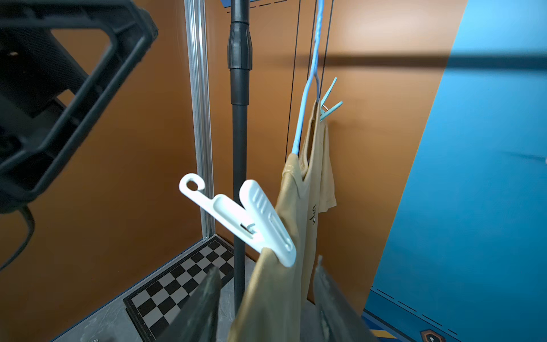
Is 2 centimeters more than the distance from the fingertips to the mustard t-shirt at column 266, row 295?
Yep
